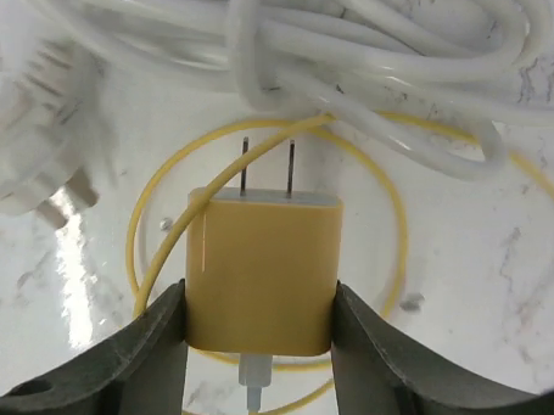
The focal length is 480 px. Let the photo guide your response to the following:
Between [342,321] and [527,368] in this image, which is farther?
[527,368]

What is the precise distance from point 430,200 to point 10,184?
15.2 centimetres

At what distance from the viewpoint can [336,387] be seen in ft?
0.413

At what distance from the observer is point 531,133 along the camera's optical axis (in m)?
0.188

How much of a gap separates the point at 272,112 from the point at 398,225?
6.8cm

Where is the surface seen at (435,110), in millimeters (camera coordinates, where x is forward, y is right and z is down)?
(182, 60, -37)

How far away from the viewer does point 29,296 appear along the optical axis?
189 millimetres

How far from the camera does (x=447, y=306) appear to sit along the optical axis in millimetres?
205

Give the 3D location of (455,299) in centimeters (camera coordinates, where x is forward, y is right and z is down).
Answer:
(20.4, 7.7, 4.0)

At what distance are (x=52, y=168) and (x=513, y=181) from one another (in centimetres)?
17.1

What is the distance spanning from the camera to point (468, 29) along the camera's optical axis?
0.573 feet

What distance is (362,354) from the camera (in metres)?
0.095

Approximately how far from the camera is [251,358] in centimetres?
13.1

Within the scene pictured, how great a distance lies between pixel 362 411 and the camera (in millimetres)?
94

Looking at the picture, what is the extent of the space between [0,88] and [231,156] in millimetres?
86

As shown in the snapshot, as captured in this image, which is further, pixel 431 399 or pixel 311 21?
pixel 311 21

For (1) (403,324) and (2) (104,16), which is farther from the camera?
(1) (403,324)

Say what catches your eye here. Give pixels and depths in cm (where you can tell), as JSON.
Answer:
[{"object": "thin yellow cable", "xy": [402, 224]}, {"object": "mustard-yellow plastic wall charger", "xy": [263, 265], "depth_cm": 12.3}]
